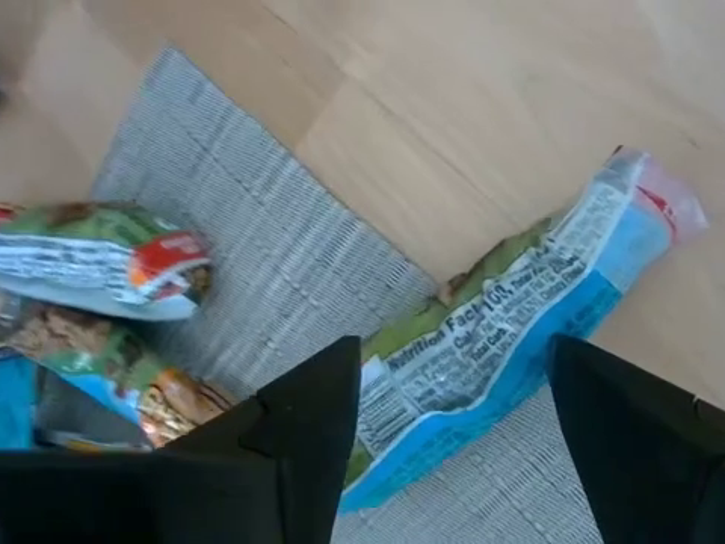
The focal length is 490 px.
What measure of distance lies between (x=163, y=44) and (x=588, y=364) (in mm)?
183

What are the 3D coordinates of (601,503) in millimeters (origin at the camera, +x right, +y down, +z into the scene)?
(41, 40, 80)

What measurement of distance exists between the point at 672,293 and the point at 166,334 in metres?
0.17

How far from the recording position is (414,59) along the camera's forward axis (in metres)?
0.14

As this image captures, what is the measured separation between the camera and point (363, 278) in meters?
0.15

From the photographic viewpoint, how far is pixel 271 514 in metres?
0.06

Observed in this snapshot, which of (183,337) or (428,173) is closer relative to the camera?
(428,173)

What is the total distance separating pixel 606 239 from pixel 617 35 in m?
0.06

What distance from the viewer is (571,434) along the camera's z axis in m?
0.09

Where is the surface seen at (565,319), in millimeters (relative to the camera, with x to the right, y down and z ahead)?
(46, 11, 106)

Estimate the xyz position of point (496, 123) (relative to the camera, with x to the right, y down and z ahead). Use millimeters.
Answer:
(37, -41, 133)

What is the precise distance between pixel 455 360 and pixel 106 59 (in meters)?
0.18

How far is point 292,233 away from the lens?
0.535ft

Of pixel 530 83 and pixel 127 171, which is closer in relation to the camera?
pixel 530 83

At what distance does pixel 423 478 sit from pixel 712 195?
10.9 centimetres

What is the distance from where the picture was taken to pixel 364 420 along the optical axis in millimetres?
123

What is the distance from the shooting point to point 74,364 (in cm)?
18.1

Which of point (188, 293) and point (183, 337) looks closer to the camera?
point (188, 293)

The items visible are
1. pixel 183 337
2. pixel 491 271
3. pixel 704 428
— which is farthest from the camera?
pixel 183 337

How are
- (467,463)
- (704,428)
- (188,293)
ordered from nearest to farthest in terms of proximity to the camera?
(704,428) → (467,463) → (188,293)

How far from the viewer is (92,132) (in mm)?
205

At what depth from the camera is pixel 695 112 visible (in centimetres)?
11.1

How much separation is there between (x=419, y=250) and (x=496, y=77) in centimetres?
5.2
